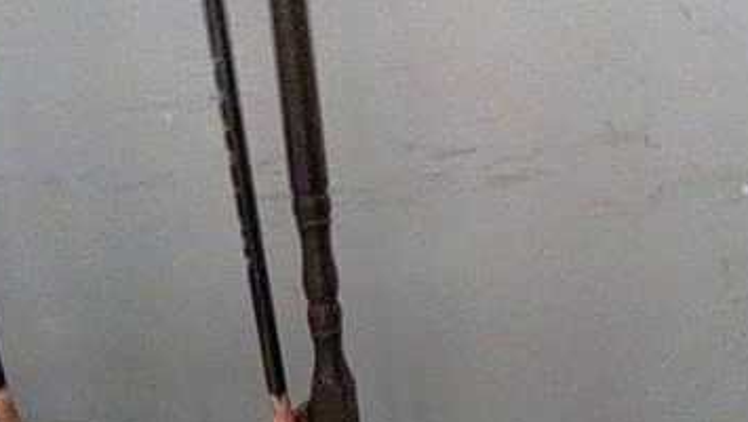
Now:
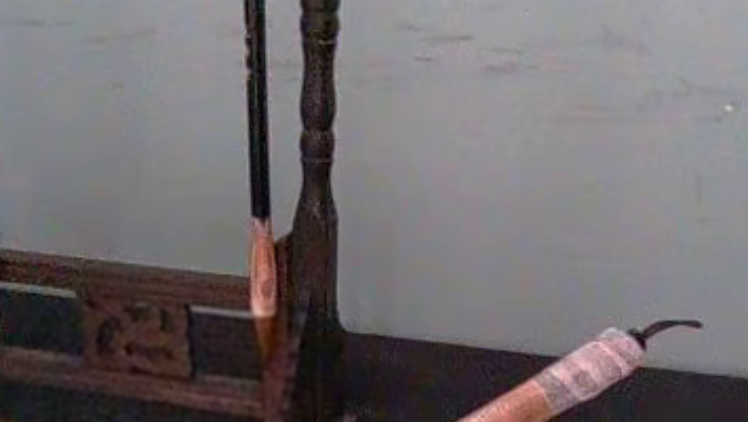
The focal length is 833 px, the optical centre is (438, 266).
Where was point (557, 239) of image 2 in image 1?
[588, 335]
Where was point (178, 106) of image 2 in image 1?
[200, 244]
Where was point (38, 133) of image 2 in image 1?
[72, 282]
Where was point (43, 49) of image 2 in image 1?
[67, 204]
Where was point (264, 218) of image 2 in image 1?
[281, 394]
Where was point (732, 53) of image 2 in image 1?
[740, 137]
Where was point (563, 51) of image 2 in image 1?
[569, 153]
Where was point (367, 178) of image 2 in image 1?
[391, 294]
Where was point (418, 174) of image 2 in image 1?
[441, 285]
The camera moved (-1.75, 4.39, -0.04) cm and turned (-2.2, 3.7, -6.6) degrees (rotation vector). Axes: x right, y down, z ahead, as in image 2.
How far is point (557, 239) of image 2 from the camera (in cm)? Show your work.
Same point in image 1: (588, 335)
Lens distortion: small
Without the rotation = (588, 335) rotated by (2.2, -3.7, 6.6) degrees = (526, 316)
Parallax in y = 316 - 239 = 77 px
Pixels from centre = 316 - 266 = 50 px
Depth = (focal length × move down - pixels from centre × move ahead) / parallax = (833 × 4.39 - 50 × (-0.04)) / 77 = (3656.87 - (-2)) / 77 = 3658.87 / 77 = 47.5 cm
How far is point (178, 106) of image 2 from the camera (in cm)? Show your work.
Same point in image 1: (200, 244)
Lens distortion: small
Without the rotation = (200, 244) rotated by (2.2, -3.7, 6.6) degrees = (146, 180)
Parallax in y = 180 - 106 = 74 px
Pixels from centre = 180 - 266 = -86 px
Depth = (focal length × move down - pixels from centre × move ahead) / parallax = (833 × 4.39 - (-86) × (-0.04)) / 74 = (3656.87 - 3.44) / 74 = 3653.43 / 74 = 49.4 cm
